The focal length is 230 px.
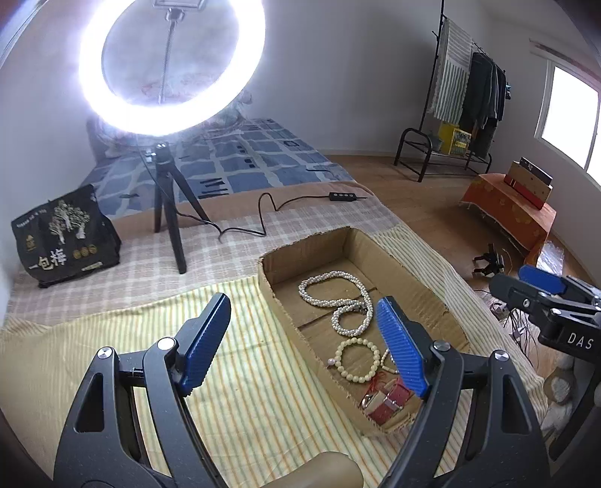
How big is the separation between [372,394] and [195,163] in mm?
805

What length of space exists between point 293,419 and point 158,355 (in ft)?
0.672

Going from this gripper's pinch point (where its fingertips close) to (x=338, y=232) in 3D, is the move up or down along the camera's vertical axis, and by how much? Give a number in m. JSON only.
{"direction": "up", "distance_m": 0.041}

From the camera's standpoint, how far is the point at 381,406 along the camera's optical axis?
0.530 ft

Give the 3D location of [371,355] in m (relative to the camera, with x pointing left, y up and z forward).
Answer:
(-0.088, -0.149, 0.254)

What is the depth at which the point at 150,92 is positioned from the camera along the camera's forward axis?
0.214 metres

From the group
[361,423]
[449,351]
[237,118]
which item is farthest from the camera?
[237,118]

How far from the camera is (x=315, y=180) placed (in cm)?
66.8

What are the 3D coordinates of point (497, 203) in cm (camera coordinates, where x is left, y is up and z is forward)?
(-130.9, 22.2, 112.2)

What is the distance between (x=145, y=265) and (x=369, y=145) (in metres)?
2.024

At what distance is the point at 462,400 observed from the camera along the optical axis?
0.194 meters

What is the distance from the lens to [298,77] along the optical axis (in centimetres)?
133.2

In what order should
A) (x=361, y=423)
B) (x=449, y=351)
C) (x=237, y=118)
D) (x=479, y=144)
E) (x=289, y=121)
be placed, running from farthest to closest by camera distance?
1. (x=479, y=144)
2. (x=289, y=121)
3. (x=237, y=118)
4. (x=361, y=423)
5. (x=449, y=351)

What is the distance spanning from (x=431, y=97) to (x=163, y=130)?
198.2 centimetres

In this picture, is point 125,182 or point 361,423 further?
point 125,182

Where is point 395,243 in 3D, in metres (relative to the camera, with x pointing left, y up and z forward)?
(-0.188, -0.013, 0.436)

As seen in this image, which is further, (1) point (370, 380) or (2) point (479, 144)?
(2) point (479, 144)

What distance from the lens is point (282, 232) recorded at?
0.440 m

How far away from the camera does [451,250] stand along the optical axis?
100.2 centimetres

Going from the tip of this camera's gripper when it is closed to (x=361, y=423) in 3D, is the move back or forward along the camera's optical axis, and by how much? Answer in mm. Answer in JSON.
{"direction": "forward", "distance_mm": 35}

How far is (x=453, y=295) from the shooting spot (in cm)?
34.2

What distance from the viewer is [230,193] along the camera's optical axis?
1.848 ft

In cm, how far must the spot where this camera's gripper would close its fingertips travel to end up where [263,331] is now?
17.4

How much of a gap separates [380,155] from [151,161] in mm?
2111

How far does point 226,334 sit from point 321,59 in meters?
1.733

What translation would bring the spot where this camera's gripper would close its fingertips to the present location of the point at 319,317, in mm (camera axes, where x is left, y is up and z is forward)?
(-25, -73, 164)

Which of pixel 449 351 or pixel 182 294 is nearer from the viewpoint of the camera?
pixel 449 351
